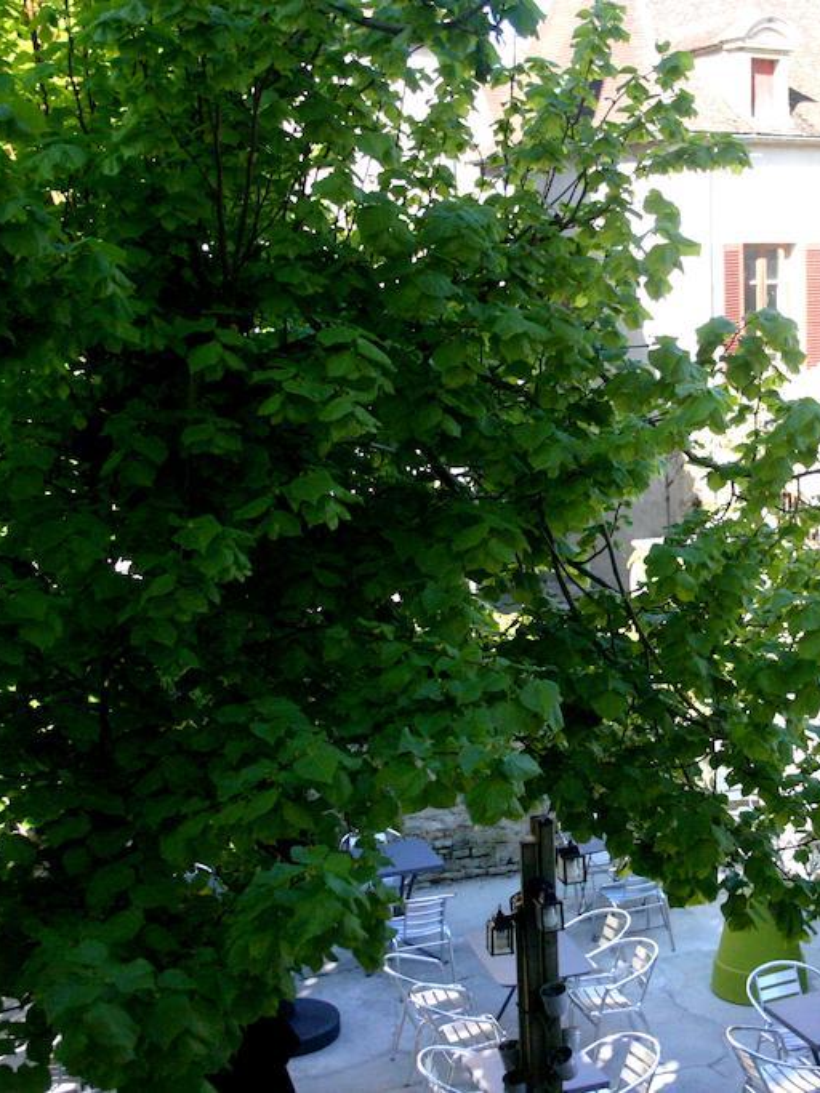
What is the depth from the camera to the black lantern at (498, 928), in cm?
669.1
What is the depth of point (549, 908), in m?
6.293
